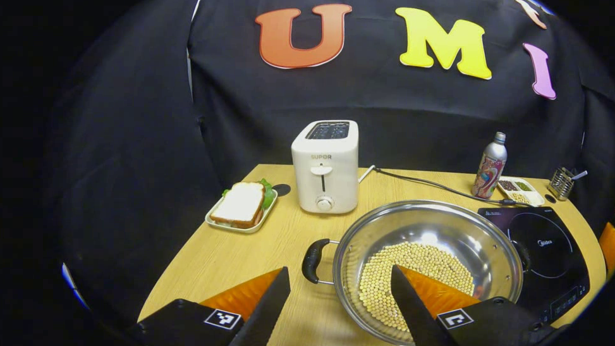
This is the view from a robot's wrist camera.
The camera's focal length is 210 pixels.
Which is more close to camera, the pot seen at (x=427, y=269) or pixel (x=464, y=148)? Going with the pot seen at (x=427, y=269).
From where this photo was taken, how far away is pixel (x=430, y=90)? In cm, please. The depth is 49.9 cm.
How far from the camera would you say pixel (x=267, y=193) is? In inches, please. Estimated at 17.0 in.
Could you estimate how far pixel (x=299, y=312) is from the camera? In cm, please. The camera is 20.7 cm from pixel (x=299, y=312).
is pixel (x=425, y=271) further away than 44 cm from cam No.
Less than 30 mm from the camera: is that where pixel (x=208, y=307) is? No.
